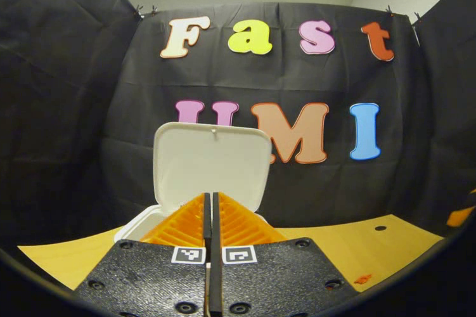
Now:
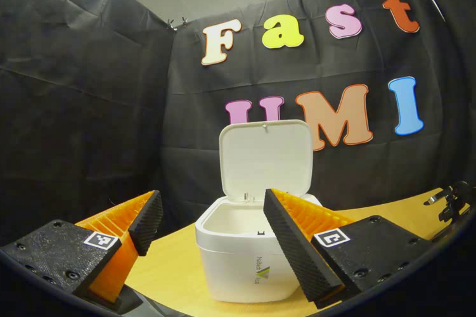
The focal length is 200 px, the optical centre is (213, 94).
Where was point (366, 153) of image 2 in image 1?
[316, 173]
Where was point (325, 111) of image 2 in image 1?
[280, 125]
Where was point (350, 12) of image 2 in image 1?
[326, 30]
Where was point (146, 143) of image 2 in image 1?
[84, 131]
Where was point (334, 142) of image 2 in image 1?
[285, 159]
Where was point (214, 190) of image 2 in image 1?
[150, 192]
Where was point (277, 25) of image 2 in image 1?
[247, 29]
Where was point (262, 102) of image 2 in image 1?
[215, 105]
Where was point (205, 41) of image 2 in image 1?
[169, 33]
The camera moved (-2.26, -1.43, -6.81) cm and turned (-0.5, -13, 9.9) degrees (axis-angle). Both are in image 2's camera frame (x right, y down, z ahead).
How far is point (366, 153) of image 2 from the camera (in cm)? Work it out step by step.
Same point in image 1: (316, 173)
Lens distortion: too large to triangulate
Estimated depth ≈ 65.4 cm
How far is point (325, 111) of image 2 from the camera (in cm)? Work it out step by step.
Same point in image 1: (280, 125)
Lens distortion: too large to triangulate
Estimated depth ≈ 80.0 cm
